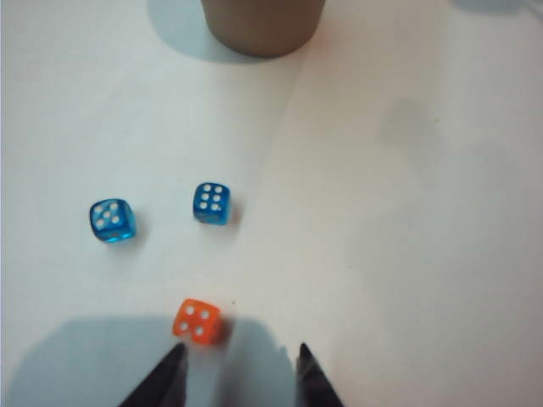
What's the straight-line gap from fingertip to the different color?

1.1 in.

